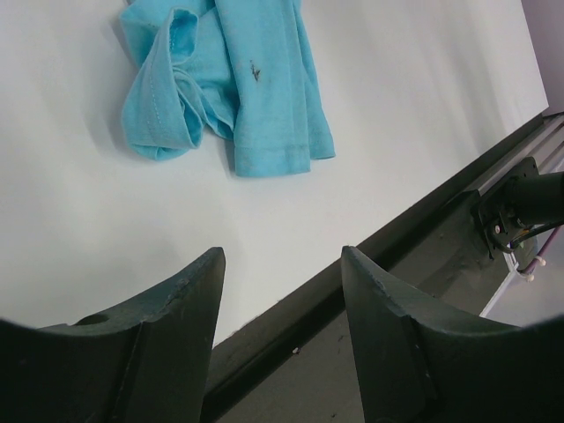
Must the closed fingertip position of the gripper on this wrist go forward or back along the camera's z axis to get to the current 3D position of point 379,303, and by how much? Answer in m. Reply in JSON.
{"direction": "back", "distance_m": 0.058}

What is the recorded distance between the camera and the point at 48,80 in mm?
174

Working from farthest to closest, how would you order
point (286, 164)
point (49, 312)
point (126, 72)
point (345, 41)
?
point (345, 41)
point (286, 164)
point (126, 72)
point (49, 312)

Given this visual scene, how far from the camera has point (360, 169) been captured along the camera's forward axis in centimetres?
30.3

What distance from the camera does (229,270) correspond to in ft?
0.73

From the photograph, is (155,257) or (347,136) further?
(347,136)

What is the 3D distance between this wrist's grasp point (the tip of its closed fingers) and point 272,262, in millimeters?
94

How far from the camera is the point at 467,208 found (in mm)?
397

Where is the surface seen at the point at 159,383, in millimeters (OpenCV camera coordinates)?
(-27, 37, 75)

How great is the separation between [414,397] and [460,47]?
48.1 centimetres

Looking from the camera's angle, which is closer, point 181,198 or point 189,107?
point 189,107

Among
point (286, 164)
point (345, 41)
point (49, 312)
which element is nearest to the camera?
point (49, 312)

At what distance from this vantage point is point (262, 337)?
0.23m

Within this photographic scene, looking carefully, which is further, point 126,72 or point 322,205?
point 322,205

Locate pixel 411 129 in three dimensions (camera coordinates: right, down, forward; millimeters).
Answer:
(130, -88, 353)

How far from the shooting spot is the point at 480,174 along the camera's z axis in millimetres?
442

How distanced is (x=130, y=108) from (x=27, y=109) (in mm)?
52

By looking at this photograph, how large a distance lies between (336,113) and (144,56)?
0.515 feet

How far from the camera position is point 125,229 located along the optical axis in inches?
7.42

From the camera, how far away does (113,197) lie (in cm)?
18.6

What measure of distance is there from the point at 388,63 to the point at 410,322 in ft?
1.08

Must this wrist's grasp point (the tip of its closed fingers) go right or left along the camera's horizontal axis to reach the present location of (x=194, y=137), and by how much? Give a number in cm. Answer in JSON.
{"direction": "left", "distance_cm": 4.8}

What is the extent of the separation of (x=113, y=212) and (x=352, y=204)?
18.6 centimetres

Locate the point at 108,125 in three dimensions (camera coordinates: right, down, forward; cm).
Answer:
(-9.7, -4.9, 18.8)

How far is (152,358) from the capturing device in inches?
2.77

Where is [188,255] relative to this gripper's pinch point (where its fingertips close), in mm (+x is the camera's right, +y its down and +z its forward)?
(-57, 7, 58)
